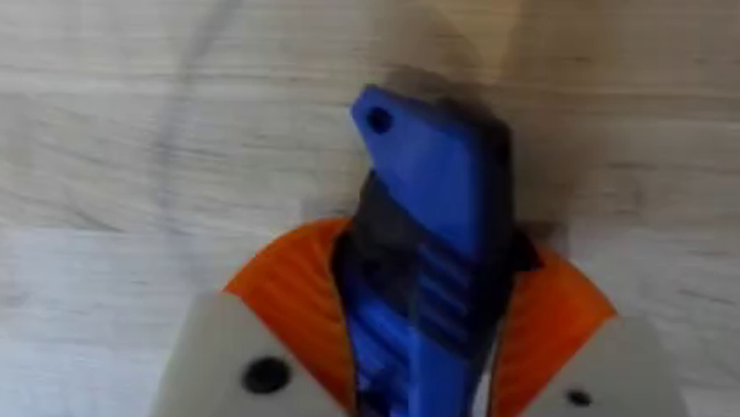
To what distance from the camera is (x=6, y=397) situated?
251 millimetres

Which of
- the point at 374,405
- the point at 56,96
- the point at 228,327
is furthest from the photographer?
the point at 56,96

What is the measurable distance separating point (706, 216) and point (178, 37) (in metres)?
0.170

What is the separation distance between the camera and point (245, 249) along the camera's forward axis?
0.216 m

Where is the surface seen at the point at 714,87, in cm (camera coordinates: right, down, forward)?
(10.0, -3.5, 17.8)

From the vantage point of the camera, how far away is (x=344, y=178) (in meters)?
0.203

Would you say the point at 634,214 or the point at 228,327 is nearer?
the point at 228,327

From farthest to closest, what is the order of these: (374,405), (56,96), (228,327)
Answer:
(56,96) → (374,405) → (228,327)

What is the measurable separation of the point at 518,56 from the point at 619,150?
0.137 feet

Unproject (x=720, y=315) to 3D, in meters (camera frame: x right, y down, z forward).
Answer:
(0.114, 0.035, 0.199)

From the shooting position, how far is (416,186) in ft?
0.560

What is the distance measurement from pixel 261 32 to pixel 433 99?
55 mm

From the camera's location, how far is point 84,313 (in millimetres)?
234

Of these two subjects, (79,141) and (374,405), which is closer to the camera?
(374,405)

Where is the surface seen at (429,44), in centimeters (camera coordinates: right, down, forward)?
(1.8, -4.8, 18.6)

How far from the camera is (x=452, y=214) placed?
16.8 cm

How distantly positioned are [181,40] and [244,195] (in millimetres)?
51

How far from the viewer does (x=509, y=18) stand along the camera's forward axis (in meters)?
0.181

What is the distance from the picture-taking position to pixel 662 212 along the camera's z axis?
19.1 centimetres

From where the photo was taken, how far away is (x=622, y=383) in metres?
0.136

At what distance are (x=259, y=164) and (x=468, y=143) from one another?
7.2cm

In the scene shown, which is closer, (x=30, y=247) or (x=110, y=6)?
(x=110, y=6)

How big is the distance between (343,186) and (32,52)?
4.11 inches
